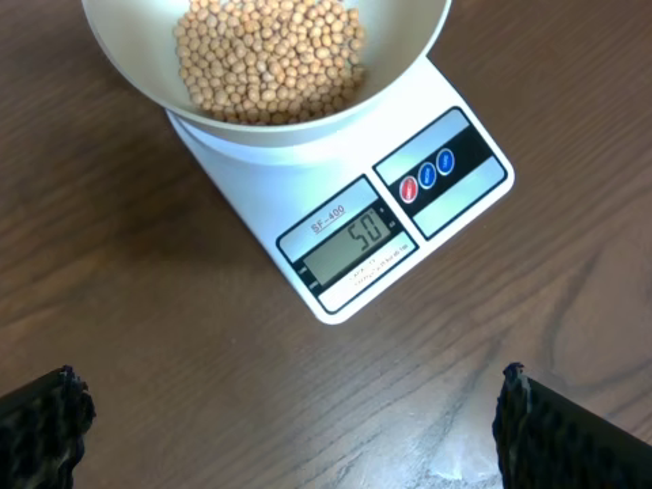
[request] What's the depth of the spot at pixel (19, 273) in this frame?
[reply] about 10.1 in
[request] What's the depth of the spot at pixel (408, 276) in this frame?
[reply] about 10.9 in
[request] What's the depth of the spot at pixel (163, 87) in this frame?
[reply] about 8.8 in
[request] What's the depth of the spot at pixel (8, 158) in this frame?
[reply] about 10.5 in
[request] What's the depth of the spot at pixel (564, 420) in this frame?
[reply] about 3.2 in
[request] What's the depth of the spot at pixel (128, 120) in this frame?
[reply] about 10.9 in
